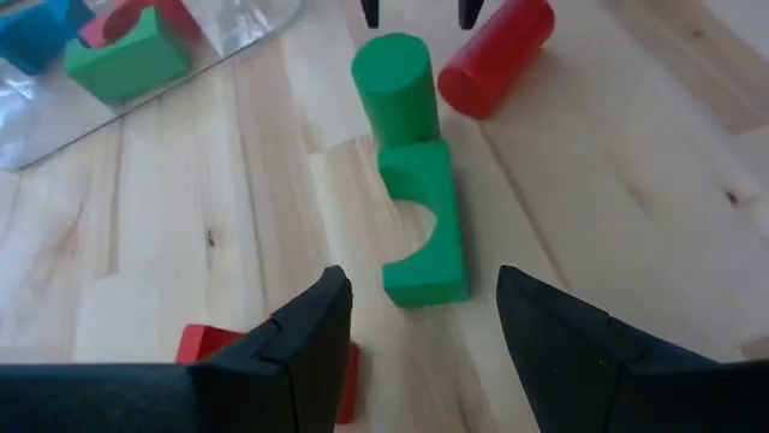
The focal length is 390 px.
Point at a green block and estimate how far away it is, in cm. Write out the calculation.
Location: (121, 70)
Opposite edges: (77, 80), (176, 36)
Size in pixels = √((176 - 77)² + (80 - 36)²) = 108 px
True size ≈ 6.4 cm
Depth = focal length · true size / size in pixels = 390 · 6.4 / 108 = 23.1 cm
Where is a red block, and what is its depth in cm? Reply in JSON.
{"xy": [204, 338], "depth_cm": 14.3}
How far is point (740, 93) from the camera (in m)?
0.173
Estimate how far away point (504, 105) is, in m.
0.196
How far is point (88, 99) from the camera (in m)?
0.267
